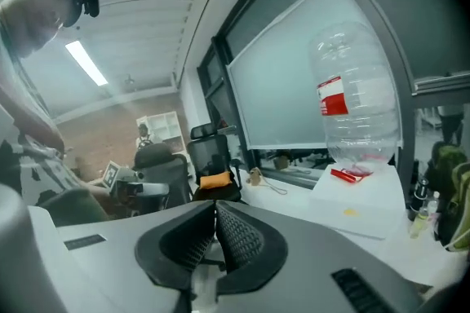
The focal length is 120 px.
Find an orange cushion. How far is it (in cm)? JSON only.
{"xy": [215, 181], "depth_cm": 134.9}
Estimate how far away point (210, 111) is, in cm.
248.4
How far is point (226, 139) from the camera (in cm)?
152.6
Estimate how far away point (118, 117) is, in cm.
255.0
